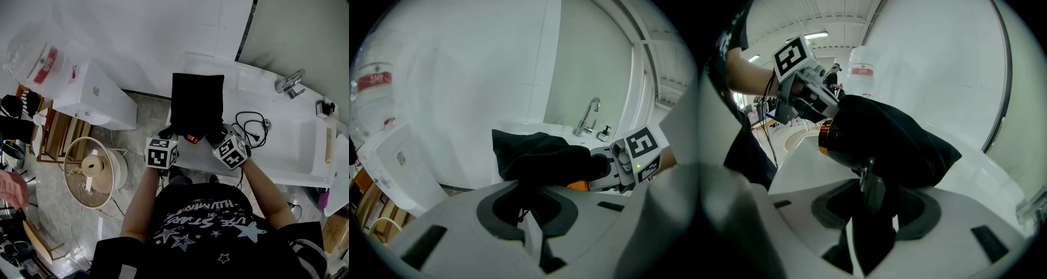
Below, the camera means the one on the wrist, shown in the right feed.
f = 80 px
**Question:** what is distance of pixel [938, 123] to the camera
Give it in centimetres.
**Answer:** about 31.7 centimetres

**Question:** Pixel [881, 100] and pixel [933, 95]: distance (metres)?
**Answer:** about 0.639 metres

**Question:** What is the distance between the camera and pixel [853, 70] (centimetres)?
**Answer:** about 58.1 centimetres

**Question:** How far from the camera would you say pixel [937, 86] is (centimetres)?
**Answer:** about 28.5 centimetres

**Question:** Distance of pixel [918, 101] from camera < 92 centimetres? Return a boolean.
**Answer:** true

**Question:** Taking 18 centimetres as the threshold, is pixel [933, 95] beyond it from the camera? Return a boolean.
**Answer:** true

